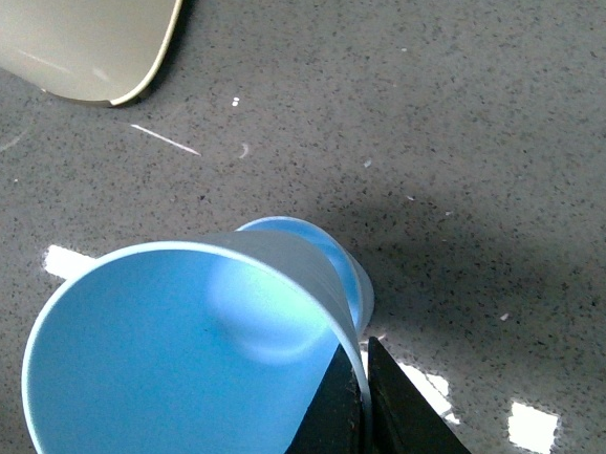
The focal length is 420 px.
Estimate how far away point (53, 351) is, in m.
0.097
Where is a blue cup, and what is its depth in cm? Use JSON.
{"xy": [176, 362], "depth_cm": 14.7}
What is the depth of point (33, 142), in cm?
36.0
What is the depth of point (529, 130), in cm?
23.3
